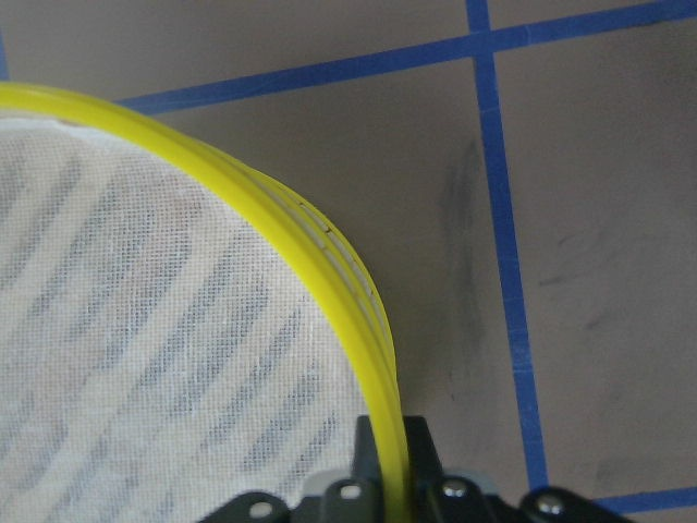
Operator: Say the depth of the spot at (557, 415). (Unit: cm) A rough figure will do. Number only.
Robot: 25
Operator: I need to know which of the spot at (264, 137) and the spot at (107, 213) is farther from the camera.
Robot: spot at (264, 137)
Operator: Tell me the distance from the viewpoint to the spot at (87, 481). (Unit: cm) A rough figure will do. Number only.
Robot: 16
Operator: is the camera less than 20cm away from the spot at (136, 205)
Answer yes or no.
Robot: Yes
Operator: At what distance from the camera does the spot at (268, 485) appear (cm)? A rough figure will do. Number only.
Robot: 16
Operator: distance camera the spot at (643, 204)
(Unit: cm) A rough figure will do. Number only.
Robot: 24
